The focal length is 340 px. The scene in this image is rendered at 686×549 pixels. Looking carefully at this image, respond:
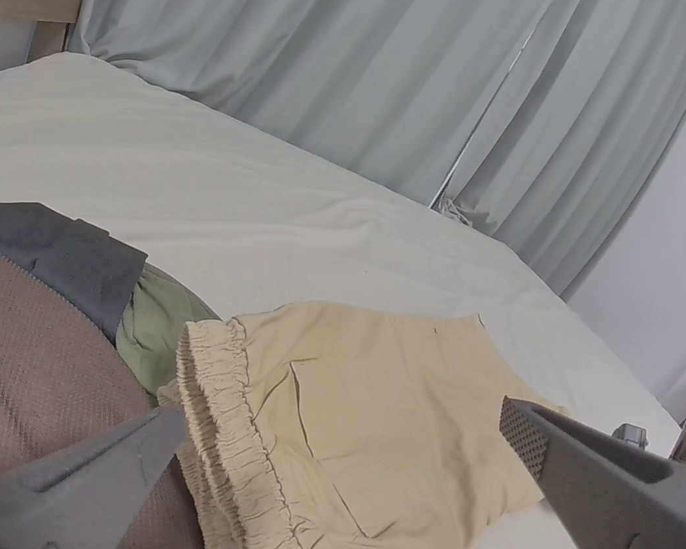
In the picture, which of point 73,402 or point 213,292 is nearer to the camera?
point 73,402

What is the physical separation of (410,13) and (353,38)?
0.21 m

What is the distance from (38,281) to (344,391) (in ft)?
0.73

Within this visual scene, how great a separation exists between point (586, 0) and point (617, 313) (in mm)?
1716

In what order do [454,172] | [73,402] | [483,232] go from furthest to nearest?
[483,232], [454,172], [73,402]

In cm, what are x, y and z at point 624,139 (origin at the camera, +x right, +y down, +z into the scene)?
(150.4, -67.9, 139.4)

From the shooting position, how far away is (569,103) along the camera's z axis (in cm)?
120.1

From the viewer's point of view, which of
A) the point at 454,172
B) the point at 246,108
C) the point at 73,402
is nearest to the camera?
the point at 73,402

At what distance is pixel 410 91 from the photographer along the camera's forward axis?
1075 mm

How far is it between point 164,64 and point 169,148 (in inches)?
22.02

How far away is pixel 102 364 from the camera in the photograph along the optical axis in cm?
16.3

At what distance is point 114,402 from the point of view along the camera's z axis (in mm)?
155

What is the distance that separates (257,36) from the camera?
2.758 ft

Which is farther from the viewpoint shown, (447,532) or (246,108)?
(246,108)

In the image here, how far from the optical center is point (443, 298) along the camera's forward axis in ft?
2.01

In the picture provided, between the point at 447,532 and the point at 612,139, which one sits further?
the point at 612,139

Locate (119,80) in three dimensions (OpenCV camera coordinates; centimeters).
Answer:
(-57.8, -48.5, 68.3)

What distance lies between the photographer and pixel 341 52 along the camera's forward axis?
37.28 inches

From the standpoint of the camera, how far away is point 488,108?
1.18 metres

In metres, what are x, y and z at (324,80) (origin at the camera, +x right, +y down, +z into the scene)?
(-0.059, -0.630, 0.995)

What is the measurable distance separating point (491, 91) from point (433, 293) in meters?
0.99

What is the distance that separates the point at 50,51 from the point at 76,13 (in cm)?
13.3

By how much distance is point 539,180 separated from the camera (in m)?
1.49
